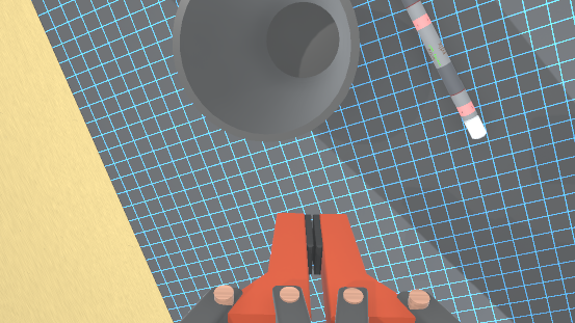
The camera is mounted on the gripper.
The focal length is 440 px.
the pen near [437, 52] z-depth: 9.4 inches
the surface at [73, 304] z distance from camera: 51.4 inches
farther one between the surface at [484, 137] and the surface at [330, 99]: the surface at [484, 137]
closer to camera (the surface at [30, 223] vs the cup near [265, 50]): the cup near [265, 50]
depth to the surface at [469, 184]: 10.4 inches
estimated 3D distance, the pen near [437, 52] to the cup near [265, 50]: 3.7 inches
